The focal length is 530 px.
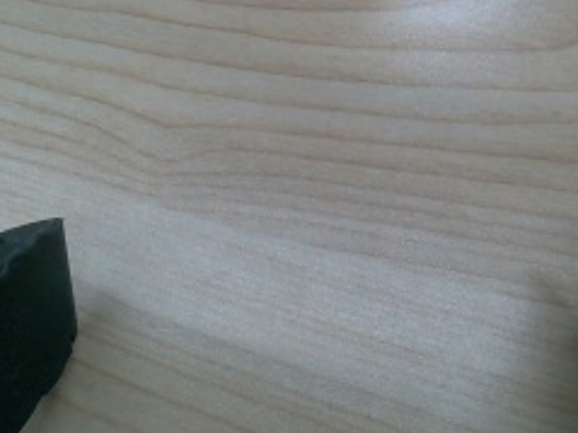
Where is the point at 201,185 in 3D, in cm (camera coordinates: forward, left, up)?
(11.0, 1.8, 0.7)

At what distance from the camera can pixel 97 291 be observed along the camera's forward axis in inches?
3.93

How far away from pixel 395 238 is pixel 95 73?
0.258ft

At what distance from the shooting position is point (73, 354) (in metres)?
0.095

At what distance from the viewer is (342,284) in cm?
10.1

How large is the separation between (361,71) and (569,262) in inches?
2.39

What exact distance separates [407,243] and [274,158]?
0.033 meters

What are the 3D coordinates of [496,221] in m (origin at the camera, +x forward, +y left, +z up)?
(0.107, -0.042, -0.001)

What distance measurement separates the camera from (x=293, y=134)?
11.5 cm

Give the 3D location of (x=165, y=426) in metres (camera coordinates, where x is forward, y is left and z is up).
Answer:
(0.090, 0.021, -0.036)

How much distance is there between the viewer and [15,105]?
0.389 ft

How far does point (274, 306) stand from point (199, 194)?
2.8cm

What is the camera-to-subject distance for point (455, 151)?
11.4cm

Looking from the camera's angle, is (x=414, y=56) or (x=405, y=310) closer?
(x=405, y=310)

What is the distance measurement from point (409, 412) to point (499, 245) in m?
0.037

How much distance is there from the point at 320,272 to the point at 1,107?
8.2 cm

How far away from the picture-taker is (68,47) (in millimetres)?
126

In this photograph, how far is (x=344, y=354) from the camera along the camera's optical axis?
95mm

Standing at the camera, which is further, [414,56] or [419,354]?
[414,56]

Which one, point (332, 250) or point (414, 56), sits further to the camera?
point (414, 56)

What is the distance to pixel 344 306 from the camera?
0.099 metres
